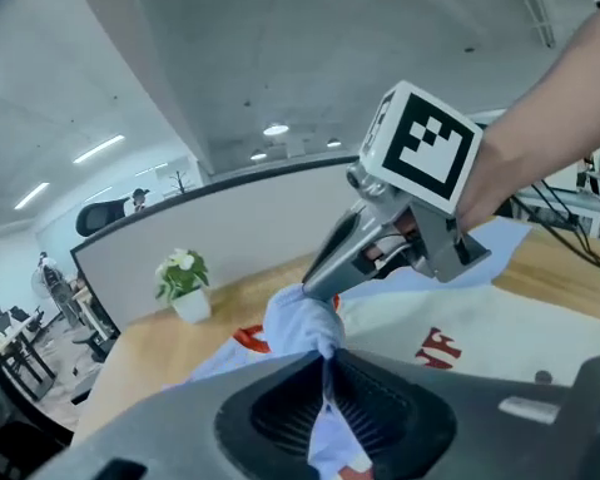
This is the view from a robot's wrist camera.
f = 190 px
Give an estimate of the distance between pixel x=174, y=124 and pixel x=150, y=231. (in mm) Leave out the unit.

2619

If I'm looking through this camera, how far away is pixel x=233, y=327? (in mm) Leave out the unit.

309

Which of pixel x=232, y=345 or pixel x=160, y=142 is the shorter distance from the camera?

pixel x=232, y=345

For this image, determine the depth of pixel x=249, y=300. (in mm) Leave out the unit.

387

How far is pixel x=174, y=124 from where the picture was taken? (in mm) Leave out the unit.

2109

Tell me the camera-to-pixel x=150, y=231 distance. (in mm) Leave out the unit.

402

